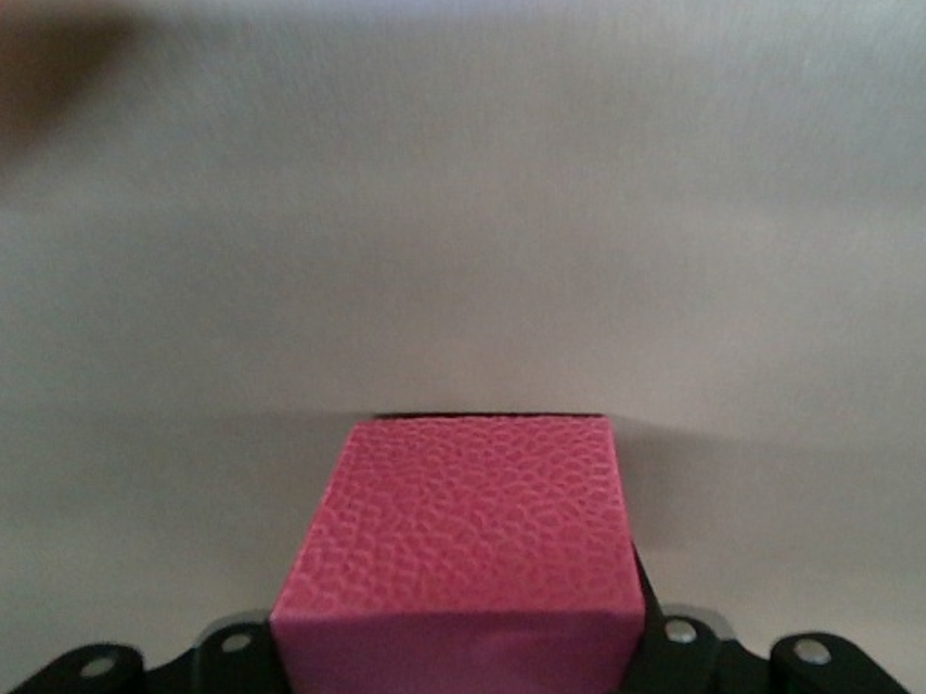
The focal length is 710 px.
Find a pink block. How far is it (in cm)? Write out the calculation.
Position in the image: (461, 598)
Edge pixels: (289, 578), (636, 578)
Size in the image = 636 - 289 = 347 px
True size: about 5.8 cm
Distance = focal length * true size / size in the image = 710 * 5.8 / 347 = 11.9 cm
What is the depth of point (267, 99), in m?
0.135
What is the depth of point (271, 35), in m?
0.130
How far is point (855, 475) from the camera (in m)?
0.164
